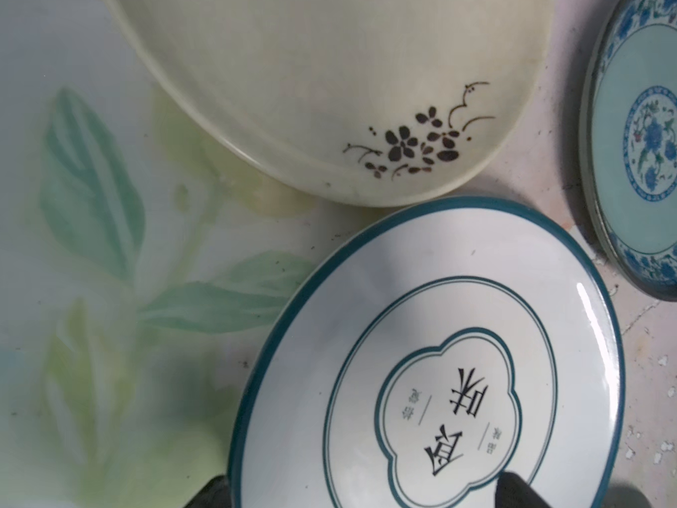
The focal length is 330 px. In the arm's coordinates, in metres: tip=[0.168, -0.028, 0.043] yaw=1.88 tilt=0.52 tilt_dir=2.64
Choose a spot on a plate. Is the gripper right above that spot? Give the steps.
Plate: at (439, 368)
Spot straight below the gripper: (330, 423)
Offset right in the image: about 0.049 m
Offset up in the image: about 0.014 m
Image right, in the arm's axes = (cos(yaw), sin(yaw)) = (cos(1.88), sin(1.88)) = (-0.304, 0.953)
Image up, in the arm's axes = (-sin(yaw), cos(yaw)) = (-0.953, -0.304)
Move = offset right * image right + offset up * image up = 0.049 * (-0.304, 0.953) + 0.014 * (-0.953, -0.304) = (-0.028, 0.042) m
Goal = tip + move = (0.168, -0.028) + (-0.028, 0.042) = (0.140, 0.014) m
Distance to move = sqrt((-0.028)^2 + 0.042^2) = 0.050 m
Lined up (within 0.02 m)? 0.050 >= 0.02, so no
